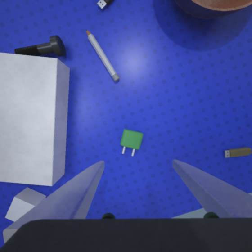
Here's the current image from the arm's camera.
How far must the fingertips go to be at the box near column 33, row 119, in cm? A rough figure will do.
18 cm
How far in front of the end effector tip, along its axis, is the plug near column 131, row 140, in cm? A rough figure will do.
11 cm
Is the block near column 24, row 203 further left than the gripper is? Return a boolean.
true
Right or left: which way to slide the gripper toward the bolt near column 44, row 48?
left
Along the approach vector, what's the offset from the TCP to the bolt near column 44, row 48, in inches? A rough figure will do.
4 in
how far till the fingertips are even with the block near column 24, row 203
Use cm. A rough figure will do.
8 cm
